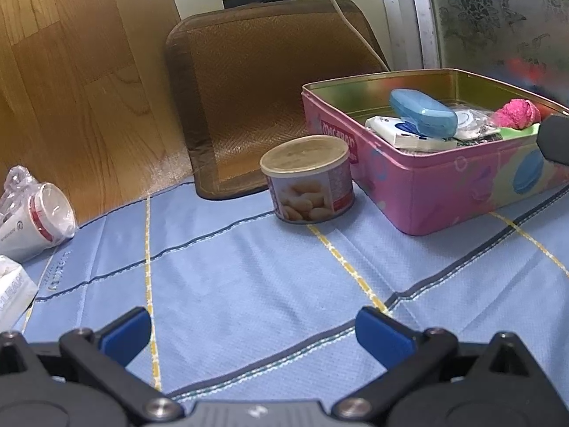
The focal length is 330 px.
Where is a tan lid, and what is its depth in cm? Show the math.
Location: (314, 153)
Endpoints: (260, 160), (348, 148)
Size in the image = √((348 - 260)² + (160 - 148)²) = 89 px
Physical size ≈ 8.4 cm
Depth = focal length · physical size / size in the image = 330 · 8.4 / 89 = 31.1 cm
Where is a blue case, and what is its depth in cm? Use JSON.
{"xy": [433, 119], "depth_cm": 29.0}
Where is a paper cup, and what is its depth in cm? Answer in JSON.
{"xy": [41, 222], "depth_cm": 37.2}
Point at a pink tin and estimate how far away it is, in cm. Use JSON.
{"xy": [424, 193], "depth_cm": 22.0}
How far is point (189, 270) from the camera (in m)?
0.28
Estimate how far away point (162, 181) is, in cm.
47.7
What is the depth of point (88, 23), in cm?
35.9
